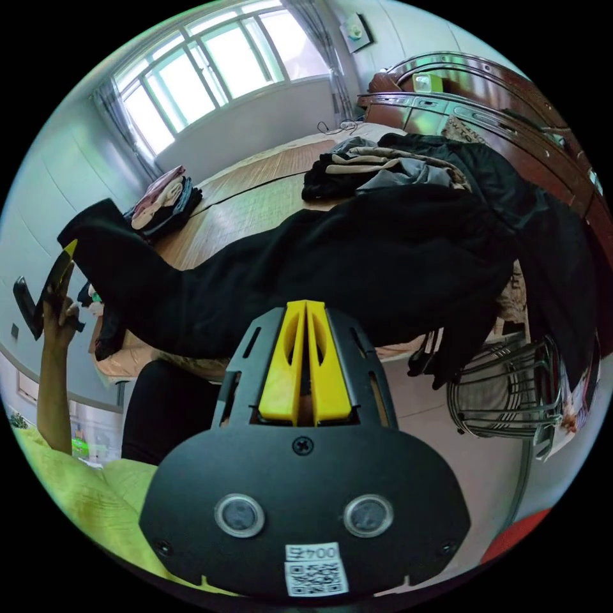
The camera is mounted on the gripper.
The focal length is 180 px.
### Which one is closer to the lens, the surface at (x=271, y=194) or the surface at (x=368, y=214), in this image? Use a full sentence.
Between the surface at (x=271, y=194) and the surface at (x=368, y=214), the one more in the foreground is the surface at (x=368, y=214).

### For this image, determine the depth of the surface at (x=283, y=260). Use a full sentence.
In this image, the depth of the surface at (x=283, y=260) is roughly 382 mm.

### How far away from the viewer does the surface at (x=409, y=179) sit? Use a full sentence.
From the lens, the surface at (x=409, y=179) is about 337 mm away.

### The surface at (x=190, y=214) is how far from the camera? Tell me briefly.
The scene depth at the surface at (x=190, y=214) is 899 mm.

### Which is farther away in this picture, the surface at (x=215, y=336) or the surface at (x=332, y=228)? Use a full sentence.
Of the two, the surface at (x=215, y=336) and the surface at (x=332, y=228), the farther is the surface at (x=332, y=228).

